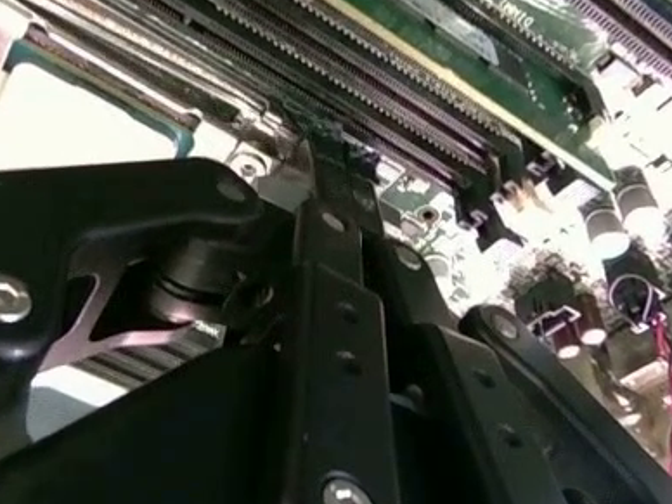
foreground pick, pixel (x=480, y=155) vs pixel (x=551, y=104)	pixel (x=551, y=104)
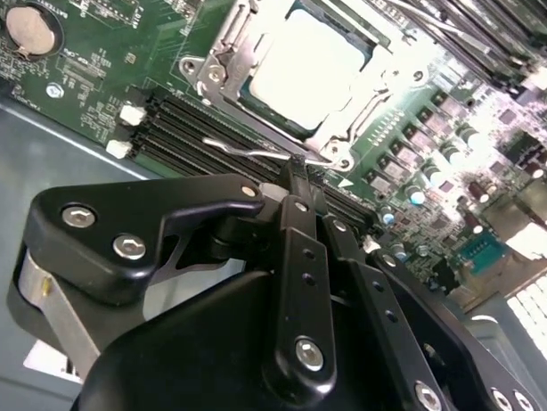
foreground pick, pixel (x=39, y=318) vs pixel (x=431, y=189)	pixel (x=39, y=318)
